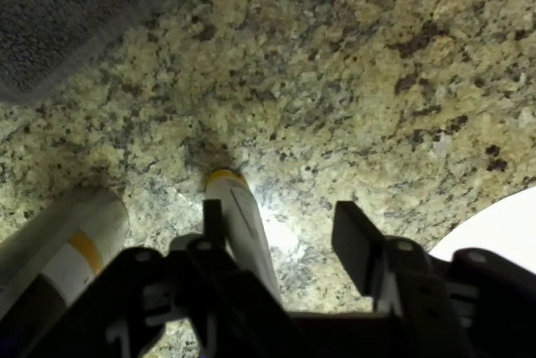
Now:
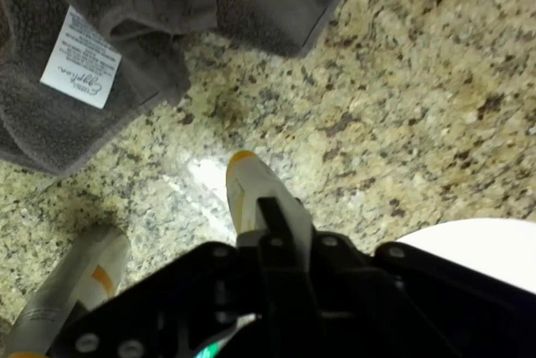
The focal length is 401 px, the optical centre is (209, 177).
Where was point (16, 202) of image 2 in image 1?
out of view
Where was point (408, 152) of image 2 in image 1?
[514, 78]
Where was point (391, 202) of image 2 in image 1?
[488, 151]
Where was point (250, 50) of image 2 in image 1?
out of view
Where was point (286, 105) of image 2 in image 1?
[345, 11]
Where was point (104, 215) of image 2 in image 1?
[90, 173]
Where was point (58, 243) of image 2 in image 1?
[27, 213]
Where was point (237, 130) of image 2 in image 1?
[276, 48]
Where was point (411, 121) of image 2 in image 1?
[518, 34]
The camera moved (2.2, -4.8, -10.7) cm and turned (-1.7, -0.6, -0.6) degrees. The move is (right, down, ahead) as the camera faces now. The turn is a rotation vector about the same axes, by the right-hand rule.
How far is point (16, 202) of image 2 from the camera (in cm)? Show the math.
Same point in image 1: out of view, so can't triangulate
Estimated depth ≈ 37.9 cm
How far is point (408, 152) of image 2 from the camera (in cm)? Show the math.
Same point in image 1: (514, 78)
Lens distortion: small
Corrected for the turn = (514, 78) rotated by (1.7, 0.6, 0.6) degrees = (524, 68)
Parallax in x = 524 - 408 = 116 px
Pixels from centre = 524 - 209 = 315 px
Depth = (focal length * move right - pixels from centre * move ahead) / parallax = (401 * 2.2 - 315 * (-10.7)) / 116 = (882.2 - (-3370.5)) / 116 = 4252.7 / 116 = 36.7 cm
